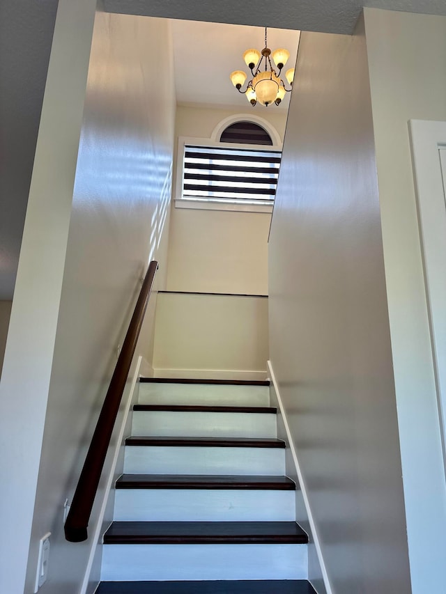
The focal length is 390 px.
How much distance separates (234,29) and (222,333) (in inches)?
133

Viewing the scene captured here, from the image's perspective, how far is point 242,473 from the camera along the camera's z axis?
204 cm

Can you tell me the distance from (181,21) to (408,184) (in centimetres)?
426

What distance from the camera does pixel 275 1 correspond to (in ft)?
4.19

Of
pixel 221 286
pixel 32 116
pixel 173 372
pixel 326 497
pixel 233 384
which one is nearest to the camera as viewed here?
pixel 326 497

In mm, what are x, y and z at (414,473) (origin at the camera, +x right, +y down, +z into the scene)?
(457, 423, 930)

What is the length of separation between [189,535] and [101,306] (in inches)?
39.6

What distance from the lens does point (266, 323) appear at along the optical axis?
3783 mm

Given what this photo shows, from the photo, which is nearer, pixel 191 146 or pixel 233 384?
pixel 233 384

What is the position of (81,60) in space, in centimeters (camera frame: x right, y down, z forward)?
(-44, -73, 121)

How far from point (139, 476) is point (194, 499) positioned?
1.05 feet

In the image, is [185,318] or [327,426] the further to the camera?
[185,318]

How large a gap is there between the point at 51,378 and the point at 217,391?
1696 mm

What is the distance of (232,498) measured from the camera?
1822mm

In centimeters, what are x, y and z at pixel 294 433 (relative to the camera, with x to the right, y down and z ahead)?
(37, 70, 200)

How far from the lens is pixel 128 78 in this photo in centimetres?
193

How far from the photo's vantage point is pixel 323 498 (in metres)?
1.52

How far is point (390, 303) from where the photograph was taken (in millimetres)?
1030

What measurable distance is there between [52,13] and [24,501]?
1558mm

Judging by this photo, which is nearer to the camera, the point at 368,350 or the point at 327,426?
the point at 368,350

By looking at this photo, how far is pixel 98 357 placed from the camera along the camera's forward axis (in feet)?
5.07

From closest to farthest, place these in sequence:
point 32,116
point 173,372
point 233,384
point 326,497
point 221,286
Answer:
point 326,497 < point 32,116 < point 233,384 < point 173,372 < point 221,286

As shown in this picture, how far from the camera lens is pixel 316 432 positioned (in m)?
1.63
